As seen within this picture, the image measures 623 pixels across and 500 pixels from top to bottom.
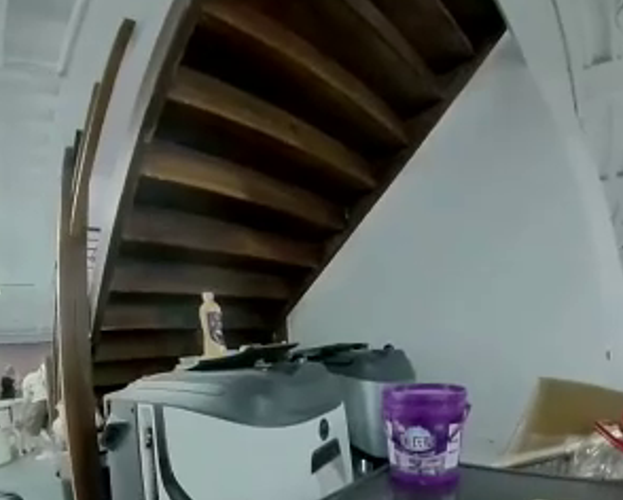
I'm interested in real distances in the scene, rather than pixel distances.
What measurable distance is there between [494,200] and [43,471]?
456.3cm

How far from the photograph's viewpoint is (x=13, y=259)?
2.829 metres

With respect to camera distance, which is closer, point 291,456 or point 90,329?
point 291,456

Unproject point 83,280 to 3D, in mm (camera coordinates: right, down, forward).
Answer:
(-1128, 90, 1372)

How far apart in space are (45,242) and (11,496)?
12.346 feet

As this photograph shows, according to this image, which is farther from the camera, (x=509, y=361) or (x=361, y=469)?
(x=509, y=361)

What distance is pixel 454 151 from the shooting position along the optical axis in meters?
1.640

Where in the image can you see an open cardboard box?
(573, 414)

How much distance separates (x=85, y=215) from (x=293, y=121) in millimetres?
1096

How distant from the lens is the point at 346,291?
190.0 centimetres

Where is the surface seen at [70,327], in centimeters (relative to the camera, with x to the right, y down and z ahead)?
(-115.7, 31.1, 125.4)

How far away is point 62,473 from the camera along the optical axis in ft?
3.852

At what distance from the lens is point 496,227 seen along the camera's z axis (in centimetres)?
147.5

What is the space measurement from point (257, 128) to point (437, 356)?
1.268 m

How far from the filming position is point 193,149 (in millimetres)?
1247

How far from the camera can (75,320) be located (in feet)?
4.191

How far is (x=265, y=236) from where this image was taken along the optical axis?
5.633 ft

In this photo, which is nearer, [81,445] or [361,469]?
[361,469]
